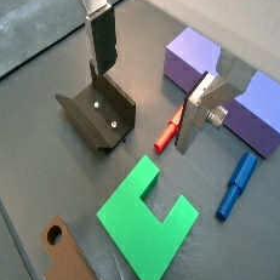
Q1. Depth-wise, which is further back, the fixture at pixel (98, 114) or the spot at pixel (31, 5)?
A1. the spot at pixel (31, 5)

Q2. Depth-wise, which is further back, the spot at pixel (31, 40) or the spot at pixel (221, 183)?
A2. the spot at pixel (31, 40)

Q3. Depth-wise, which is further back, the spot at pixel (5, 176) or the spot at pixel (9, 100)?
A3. the spot at pixel (9, 100)

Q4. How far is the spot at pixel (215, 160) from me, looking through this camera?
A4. 33.2cm

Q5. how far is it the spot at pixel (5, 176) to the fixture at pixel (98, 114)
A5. 17.5cm

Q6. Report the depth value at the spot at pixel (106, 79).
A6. 33.6cm

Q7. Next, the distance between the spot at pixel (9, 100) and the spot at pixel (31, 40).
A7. 11.9cm

